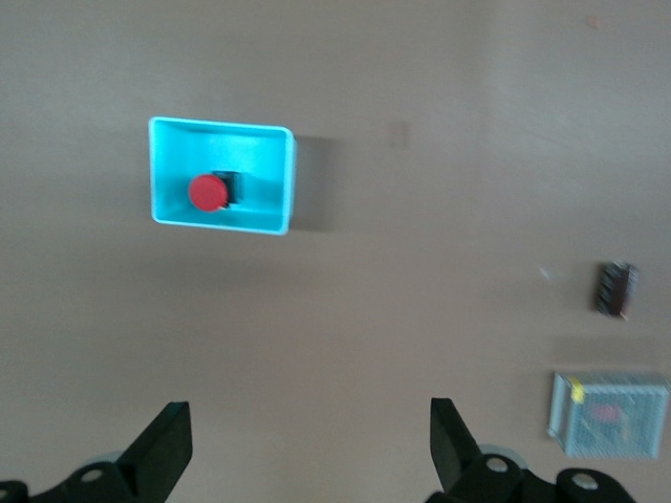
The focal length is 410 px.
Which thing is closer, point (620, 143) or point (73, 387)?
point (620, 143)

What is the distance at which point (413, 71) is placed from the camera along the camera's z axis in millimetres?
445

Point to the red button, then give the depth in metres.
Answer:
(208, 193), 0.420 metres

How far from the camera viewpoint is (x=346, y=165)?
0.476m

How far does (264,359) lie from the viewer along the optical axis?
1.783 feet

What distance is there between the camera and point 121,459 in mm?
116

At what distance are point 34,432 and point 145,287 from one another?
30.1cm

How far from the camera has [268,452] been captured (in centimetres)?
57.7

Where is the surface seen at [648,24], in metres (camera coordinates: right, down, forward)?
(0.321, -0.240, 0.420)

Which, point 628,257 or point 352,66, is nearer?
point 352,66

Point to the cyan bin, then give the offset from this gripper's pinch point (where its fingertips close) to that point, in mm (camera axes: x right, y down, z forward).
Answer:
(275,222), offset (-62, -100, 298)

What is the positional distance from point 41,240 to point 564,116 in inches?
25.74

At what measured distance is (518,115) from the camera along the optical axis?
0.450 m

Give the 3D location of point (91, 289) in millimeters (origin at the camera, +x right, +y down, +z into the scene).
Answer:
(-327, 45, 534)

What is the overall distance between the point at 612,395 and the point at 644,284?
0.139 meters

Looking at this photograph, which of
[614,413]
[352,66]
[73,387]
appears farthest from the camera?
[73,387]

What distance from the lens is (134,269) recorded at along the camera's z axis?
524mm

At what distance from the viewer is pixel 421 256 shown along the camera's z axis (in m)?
0.498

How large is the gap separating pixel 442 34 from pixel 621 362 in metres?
0.458
